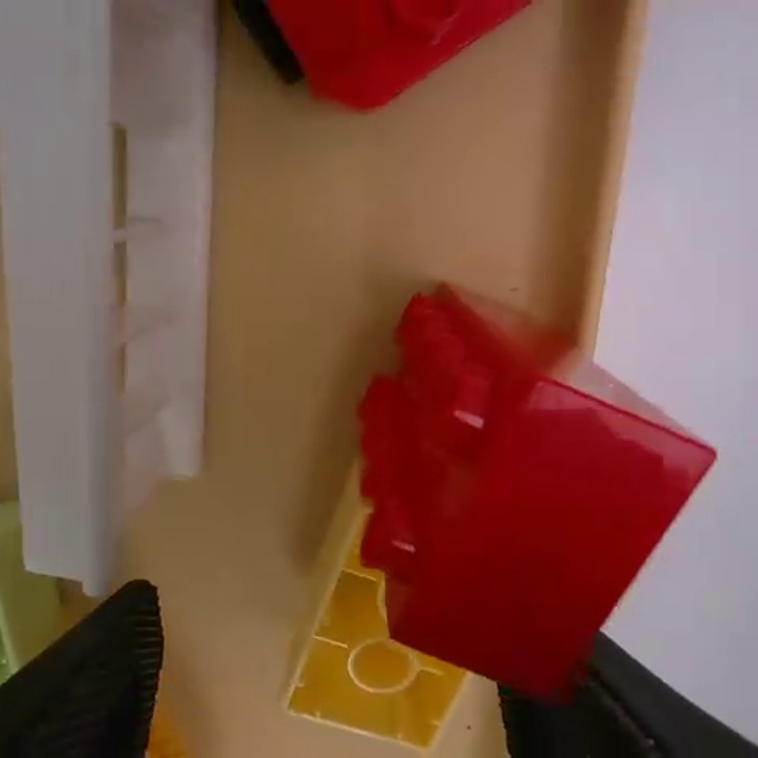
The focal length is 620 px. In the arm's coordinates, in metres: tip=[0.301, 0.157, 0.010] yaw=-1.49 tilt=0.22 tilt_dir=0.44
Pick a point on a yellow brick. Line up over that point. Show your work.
Yellow brick: pixel (381, 673)
Spot straight below the gripper: (333, 553)
Offset right in the picture ~ 0.009 m
Offset up in the picture ~ -0.026 m
Picture right, in the arm's axes = (cos(yaw), sin(yaw)) = (cos(-1.49), sin(-1.49)) = (0.081, -0.997)
Picture up, in the arm's axes = (-sin(yaw), cos(yaw)) = (0.997, 0.081)
Move = offset right * picture right + offset up * picture up = 0.009 * (0.081, -0.997) + (-0.026) * (0.997, 0.081) = (-0.025, -0.011) m
New position = tip + move = (0.301, 0.157) + (-0.025, -0.011) = (0.276, 0.146) m
Length of the move = sqrt((-0.025)**2 + (-0.011)**2) = 0.027 m
Already lined up (within 0.02 m)? 0.027 >= 0.02, so no
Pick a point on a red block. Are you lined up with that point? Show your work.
Red block: pixel (547, 529)
Spot straight below the gripper: (333, 553)
Offset right in the picture ~ 0.023 m
Offset up in the picture ~ 0.029 m
Picture right, in the arm's axes = (cos(yaw), sin(yaw)) = (cos(-1.49), sin(-1.49)) = (0.081, -0.997)
Picture up, in the arm's axes = (-sin(yaw), cos(yaw)) = (0.997, 0.081)
Move = offset right * picture right + offset up * picture up = 0.023 * (0.081, -0.997) + 0.029 * (0.997, 0.081) = (0.031, -0.021) m
New position = tip + move = (0.301, 0.157) + (0.031, -0.021) = (0.332, 0.136) m
Length of the move = sqrt(0.031**2 + (-0.021)**2) = 0.037 m
Lined up (within 0.02 m)? 0.037 >= 0.02, so no
